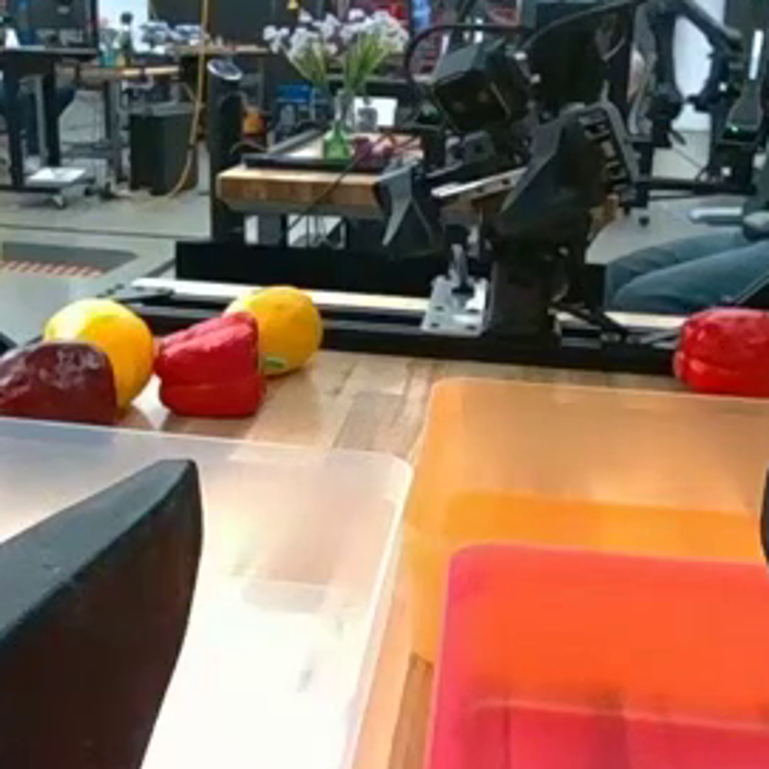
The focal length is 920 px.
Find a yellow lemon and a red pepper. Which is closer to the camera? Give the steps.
Yellow lemon: at (97, 322), depth ≈ 59.7 cm
Red pepper: at (739, 341), depth ≈ 66.6 cm
Depths: 59.7 < 66.6
Closer to the camera: yellow lemon
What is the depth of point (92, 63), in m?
5.056
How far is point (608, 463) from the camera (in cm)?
56.6
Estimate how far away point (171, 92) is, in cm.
563.5
